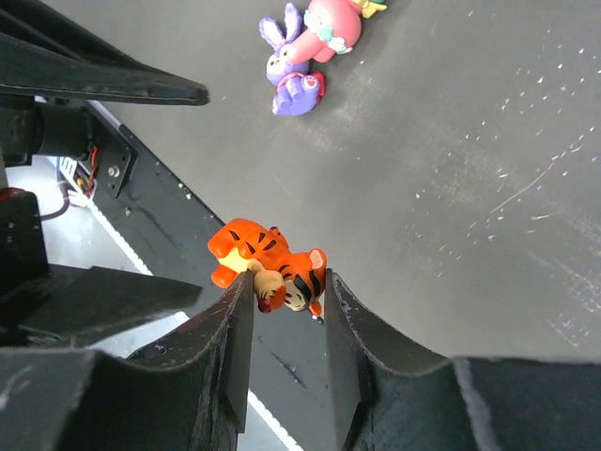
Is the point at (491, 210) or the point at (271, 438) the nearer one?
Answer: The point at (271, 438)
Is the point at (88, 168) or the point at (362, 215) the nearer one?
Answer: The point at (362, 215)
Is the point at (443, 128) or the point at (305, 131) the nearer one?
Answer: The point at (443, 128)
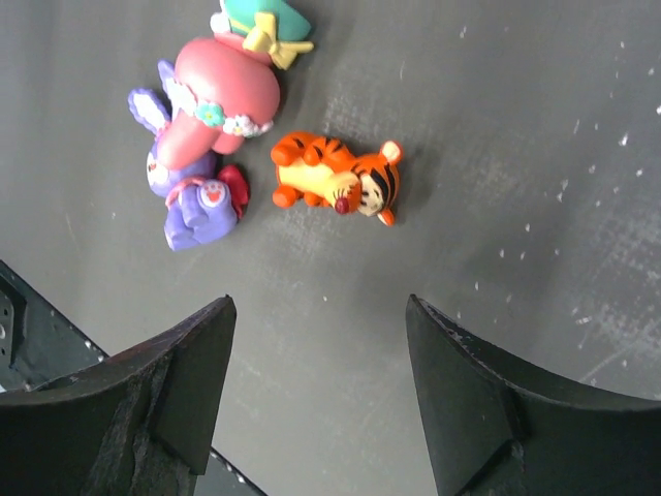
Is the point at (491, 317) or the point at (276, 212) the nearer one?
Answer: The point at (491, 317)
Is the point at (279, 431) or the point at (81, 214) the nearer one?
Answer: The point at (279, 431)
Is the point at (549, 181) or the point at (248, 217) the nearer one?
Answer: The point at (549, 181)
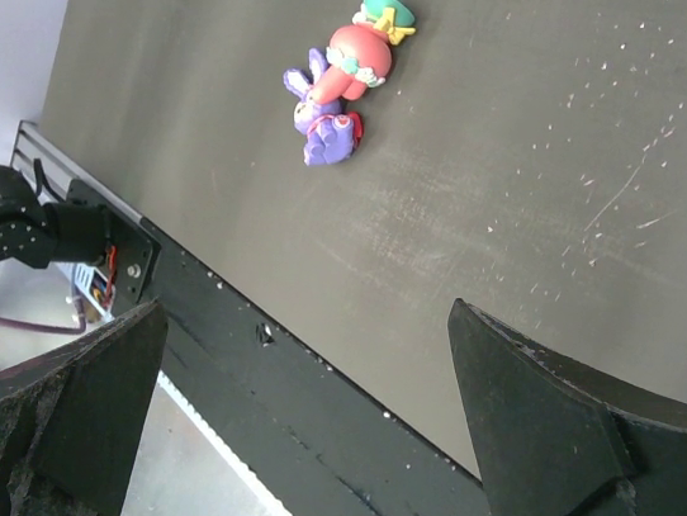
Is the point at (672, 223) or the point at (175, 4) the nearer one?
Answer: The point at (672, 223)
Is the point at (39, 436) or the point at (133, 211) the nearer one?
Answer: The point at (39, 436)
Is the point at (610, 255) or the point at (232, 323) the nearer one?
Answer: The point at (610, 255)
